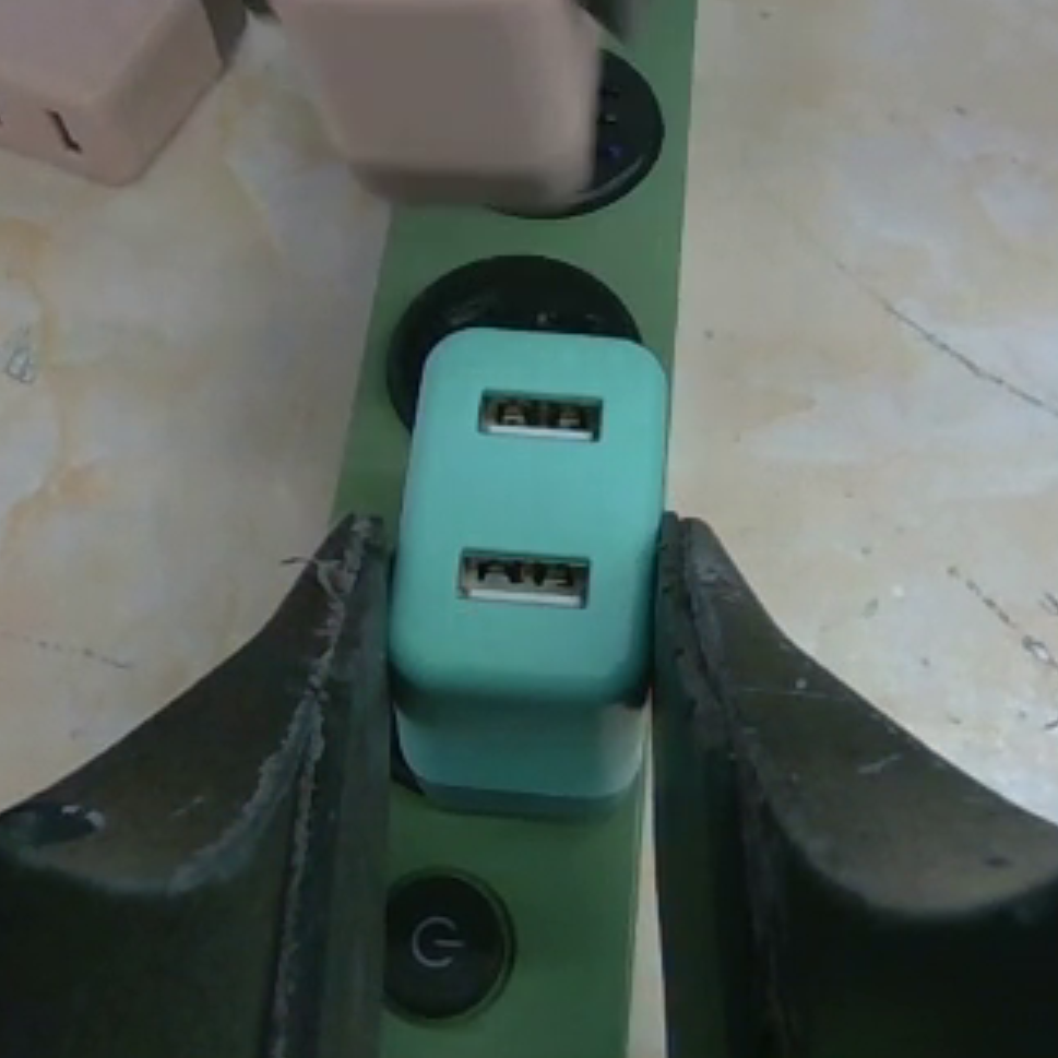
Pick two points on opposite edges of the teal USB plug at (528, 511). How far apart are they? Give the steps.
Actual span ~ 5.0 cm
Opposite edges: (505, 812), (543, 335)
Span in the image = sqrt((543 - 505)**2 + (812 - 335)**2) = 479 px
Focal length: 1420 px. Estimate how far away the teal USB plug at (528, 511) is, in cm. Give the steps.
Distance from the camera = focal length * actual span / span in the image = 1420 * 5.0 / 479 = 14.8 cm
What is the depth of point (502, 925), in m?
0.159
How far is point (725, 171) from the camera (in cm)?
25.9
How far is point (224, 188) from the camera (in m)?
0.262
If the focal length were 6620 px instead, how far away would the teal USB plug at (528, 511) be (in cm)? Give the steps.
Distance from the camera = focal length * actual span / span in the image = 6620 * 5.0 / 479 = 69.1 cm
